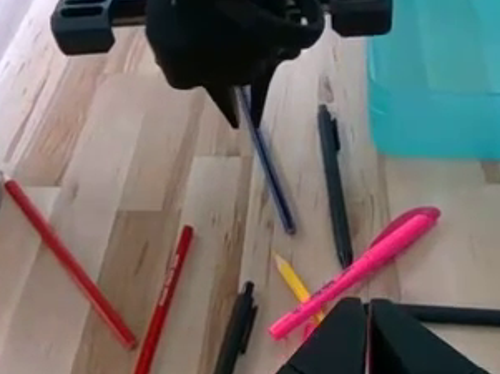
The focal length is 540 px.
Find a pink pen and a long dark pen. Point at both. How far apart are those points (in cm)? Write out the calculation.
Pink pen: pixel (411, 226), depth ~ 34.1 cm
Long dark pen: pixel (326, 122), depth ~ 40.0 cm
Gap in the image plane ~ 9.5 cm
Depth gap = 40.0 - 34.1 = 5.9 cm
Distance = sqrt(gap in the image plane**2 + depth gap**2) = sqrt(9.5**2 + 5.9**2) = 11.2 cm
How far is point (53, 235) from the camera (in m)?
0.346
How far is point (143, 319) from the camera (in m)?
0.316
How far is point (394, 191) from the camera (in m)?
0.371
